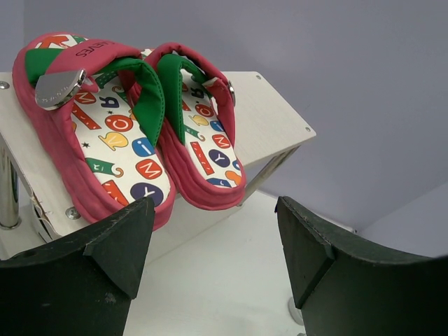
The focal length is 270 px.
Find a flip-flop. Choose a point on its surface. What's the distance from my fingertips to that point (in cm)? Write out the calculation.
Where the fingertips would meet: pixel (215, 201), depth ≈ 14.9 cm
Flip-flop: pixel (108, 162), depth ≈ 21.9 cm
Ahead = object depth - fingertip depth = 21.9 - 14.9 = 7.0 cm
Right of the fingertips ≈ -8.9 cm
Down from the fingertips ≈ -2.4 cm
Distance = sqrt(ahead^2 + right^2 + down^2) = sqrt(7.0^2 + (-8.9)^2 + (-2.4)^2) = 11.6 cm
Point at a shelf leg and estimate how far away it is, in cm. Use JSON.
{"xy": [259, 178], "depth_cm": 65.0}
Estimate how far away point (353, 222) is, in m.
1.01
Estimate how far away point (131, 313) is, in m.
0.50
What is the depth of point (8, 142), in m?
0.23
